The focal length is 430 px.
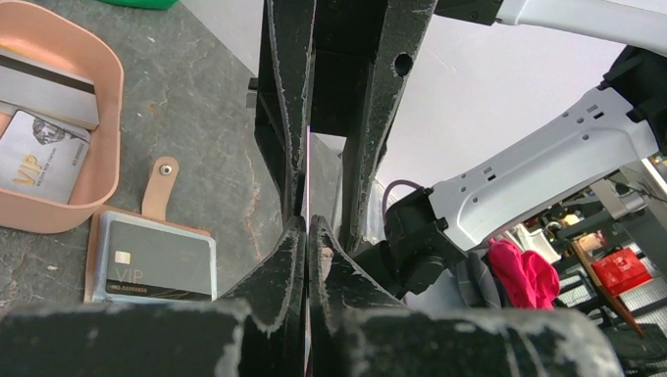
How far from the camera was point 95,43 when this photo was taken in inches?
14.08

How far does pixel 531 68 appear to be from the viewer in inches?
26.24

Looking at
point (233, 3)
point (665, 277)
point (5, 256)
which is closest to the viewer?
point (5, 256)

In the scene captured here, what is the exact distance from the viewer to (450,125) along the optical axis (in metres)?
0.738

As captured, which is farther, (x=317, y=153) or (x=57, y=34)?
(x=317, y=153)

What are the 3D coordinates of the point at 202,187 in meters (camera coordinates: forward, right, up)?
(0.423, -0.133, 0.001)

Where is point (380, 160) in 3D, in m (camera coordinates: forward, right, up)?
(0.189, 0.020, 0.013)

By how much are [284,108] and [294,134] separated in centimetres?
1.2

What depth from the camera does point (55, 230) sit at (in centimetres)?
27.0

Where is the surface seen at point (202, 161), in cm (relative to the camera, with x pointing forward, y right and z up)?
(44.6, -14.0, 2.9)

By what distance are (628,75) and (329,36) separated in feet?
1.045

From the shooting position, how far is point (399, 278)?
466mm

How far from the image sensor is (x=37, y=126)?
0.305 meters

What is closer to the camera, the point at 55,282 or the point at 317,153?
the point at 55,282

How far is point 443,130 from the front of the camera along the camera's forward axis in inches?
29.31

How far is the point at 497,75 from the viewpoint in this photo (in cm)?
68.0

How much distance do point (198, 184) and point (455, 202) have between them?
0.263 m

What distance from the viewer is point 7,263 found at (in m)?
0.249

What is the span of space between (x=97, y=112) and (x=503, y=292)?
706mm

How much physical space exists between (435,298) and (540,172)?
13.90 inches

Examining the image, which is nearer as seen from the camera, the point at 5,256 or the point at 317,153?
the point at 5,256

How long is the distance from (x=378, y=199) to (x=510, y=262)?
0.870 ft

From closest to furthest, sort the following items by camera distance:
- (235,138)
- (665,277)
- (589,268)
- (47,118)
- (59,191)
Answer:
(59,191), (47,118), (235,138), (589,268), (665,277)
